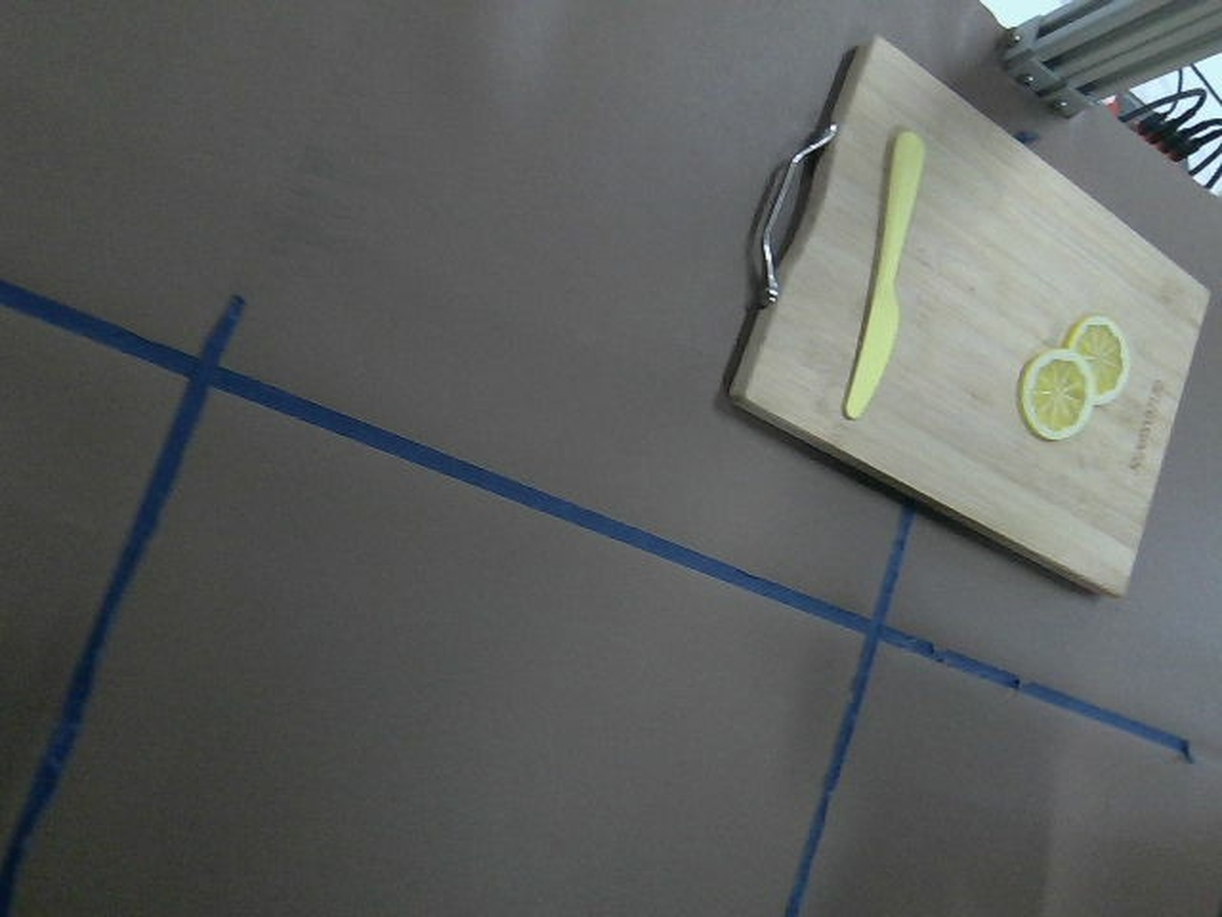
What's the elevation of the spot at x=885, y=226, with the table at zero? Its height is 17mm.
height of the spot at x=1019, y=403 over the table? It's 15mm up.
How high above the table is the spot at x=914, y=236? Its height is 15mm.
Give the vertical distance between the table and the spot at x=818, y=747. It's 0mm up.
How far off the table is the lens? It's 442mm up.
